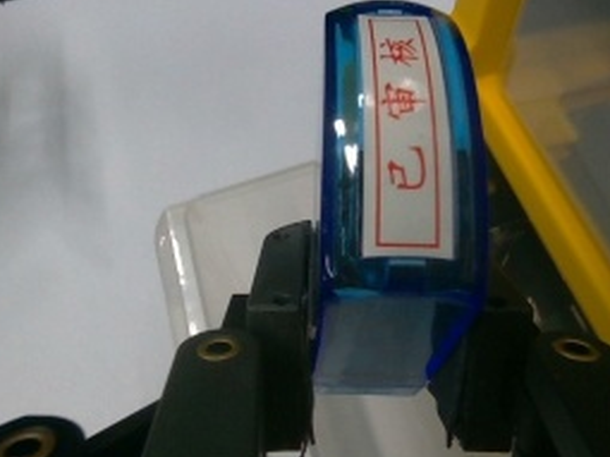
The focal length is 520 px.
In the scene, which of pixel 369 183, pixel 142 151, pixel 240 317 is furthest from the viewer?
pixel 142 151

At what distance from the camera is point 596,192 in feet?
0.402

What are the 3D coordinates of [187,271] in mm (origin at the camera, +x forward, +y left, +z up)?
(148, 33, -12)

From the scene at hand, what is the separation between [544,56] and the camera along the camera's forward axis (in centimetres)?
13.1

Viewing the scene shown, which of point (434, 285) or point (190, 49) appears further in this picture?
point (190, 49)

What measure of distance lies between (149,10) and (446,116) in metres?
0.355

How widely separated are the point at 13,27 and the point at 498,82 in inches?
13.87

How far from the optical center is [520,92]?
0.472 ft

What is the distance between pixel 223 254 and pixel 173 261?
1.6cm

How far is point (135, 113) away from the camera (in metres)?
0.318

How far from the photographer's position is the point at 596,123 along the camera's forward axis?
0.388 ft

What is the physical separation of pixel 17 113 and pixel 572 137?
0.318 meters

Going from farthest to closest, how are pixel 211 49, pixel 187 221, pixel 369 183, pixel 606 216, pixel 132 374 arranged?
1. pixel 211 49
2. pixel 132 374
3. pixel 187 221
4. pixel 606 216
5. pixel 369 183

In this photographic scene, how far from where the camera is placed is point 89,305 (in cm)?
25.7

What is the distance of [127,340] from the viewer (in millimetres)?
246

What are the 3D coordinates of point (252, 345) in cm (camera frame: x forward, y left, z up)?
(7.1, 0.7, -1.6)

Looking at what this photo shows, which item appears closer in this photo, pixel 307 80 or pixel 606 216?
pixel 606 216

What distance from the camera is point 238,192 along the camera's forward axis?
0.165 metres

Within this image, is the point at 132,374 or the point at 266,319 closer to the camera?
the point at 266,319

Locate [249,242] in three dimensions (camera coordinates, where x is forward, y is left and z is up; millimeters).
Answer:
(163, 17, -5)

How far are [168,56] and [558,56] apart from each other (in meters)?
0.272

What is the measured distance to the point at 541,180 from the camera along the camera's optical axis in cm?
13.7

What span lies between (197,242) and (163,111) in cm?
18.7
